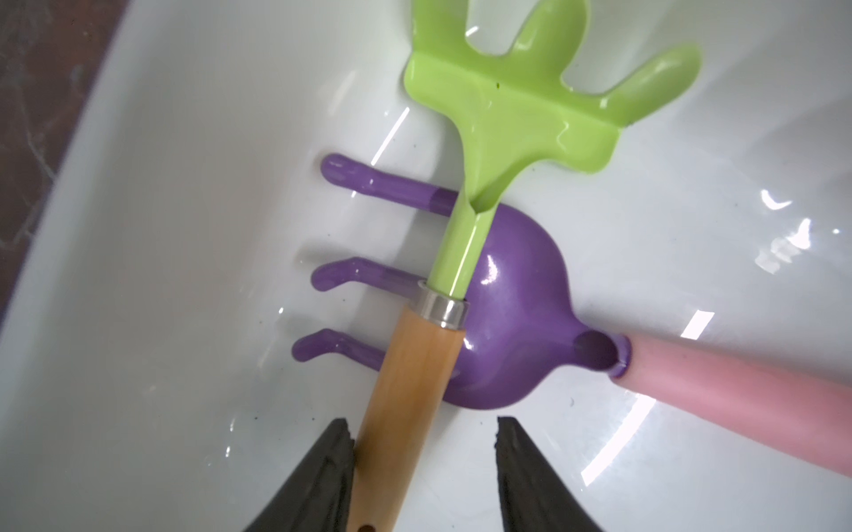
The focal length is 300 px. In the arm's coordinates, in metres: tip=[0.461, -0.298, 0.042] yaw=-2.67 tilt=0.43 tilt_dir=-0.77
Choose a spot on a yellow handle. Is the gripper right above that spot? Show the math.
Yellow handle: at (424, 348)
Spot straight below the gripper: (424, 432)
Offset right in the image ≈ 0.000 m
Offset up in the image ≈ 0.027 m
Image right, in the arm's axes = (cos(yaw), sin(yaw)) = (cos(-2.67), sin(-2.67)) = (-0.891, -0.454)
Image up, in the arm's axes = (-sin(yaw), cos(yaw)) = (0.454, -0.891)
Move = offset right × image right + offset up × image up = 0.000 × (-0.891, -0.454) + 0.027 × (0.454, -0.891) = (0.012, -0.024) m
Target = tip + move = (0.461, -0.298) + (0.012, -0.024) = (0.473, -0.322) m
Distance to move = √(0.012² + (-0.024)²) = 0.027 m
Lined up (within 0.02 m)? 0.027 ≥ 0.02, so no
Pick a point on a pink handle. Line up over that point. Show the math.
Pink handle: at (741, 400)
Spot straight below the gripper: (424, 432)
Offset right in the image ≈ 0.093 m
Offset up in the image ≈ 0.013 m
Image right, in the arm's axes = (cos(yaw), sin(yaw)) = (cos(-2.67), sin(-2.67)) = (-0.891, -0.454)
Image up, in the arm's axes = (-sin(yaw), cos(yaw)) = (0.454, -0.891)
Move = offset right × image right + offset up × image up = 0.093 × (-0.891, -0.454) + 0.013 × (0.454, -0.891) = (-0.077, -0.054) m
Target = tip + move = (0.461, -0.298) + (-0.077, -0.054) = (0.384, -0.352) m
Distance to move = √((-0.077)² + (-0.054)²) = 0.094 m
Lined up to begin with (within 0.02 m)? 0.094 ≥ 0.02, so no
